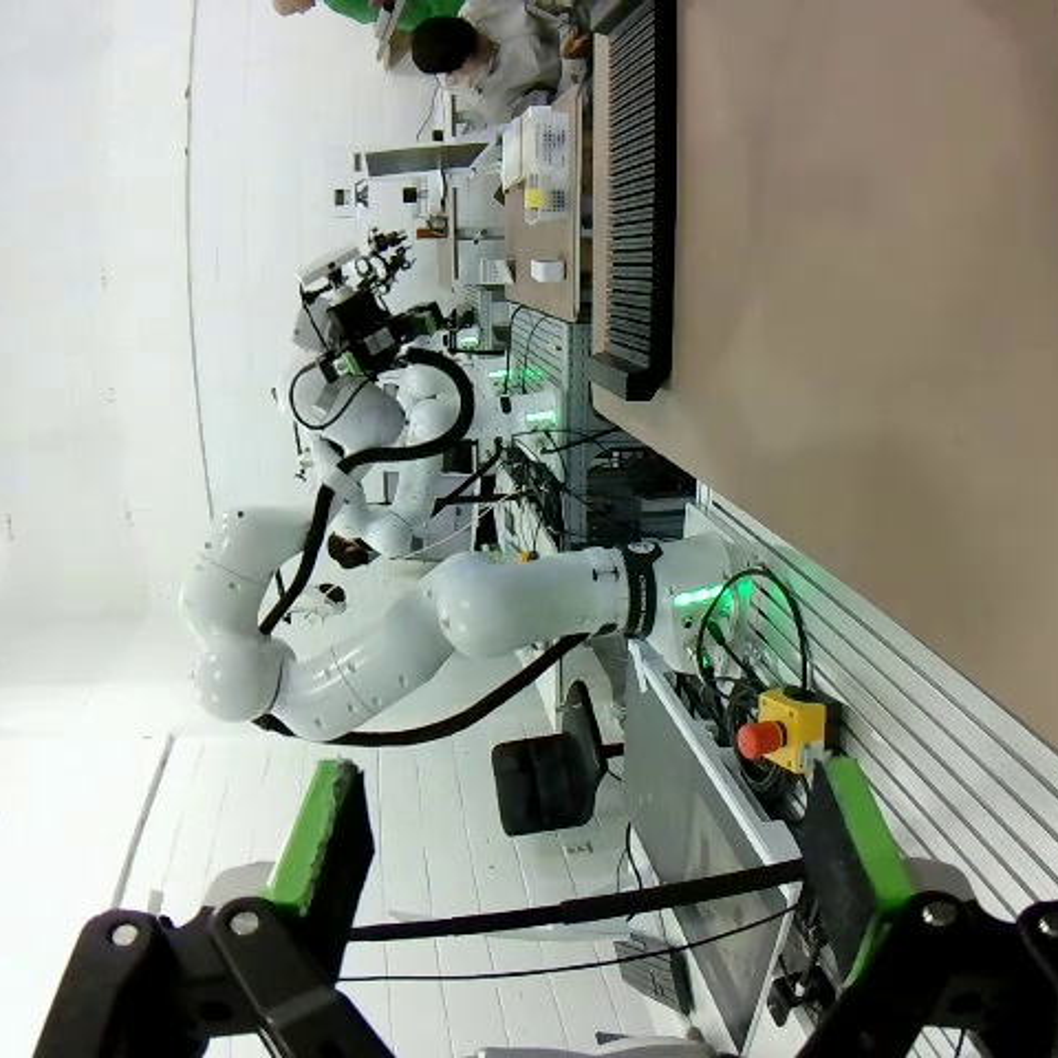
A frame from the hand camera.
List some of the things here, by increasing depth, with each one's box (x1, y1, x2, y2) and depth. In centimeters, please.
black ribbed rack: [591, 0, 677, 401]; 87.4 cm
black office chair: [492, 681, 622, 835]; 310.7 cm

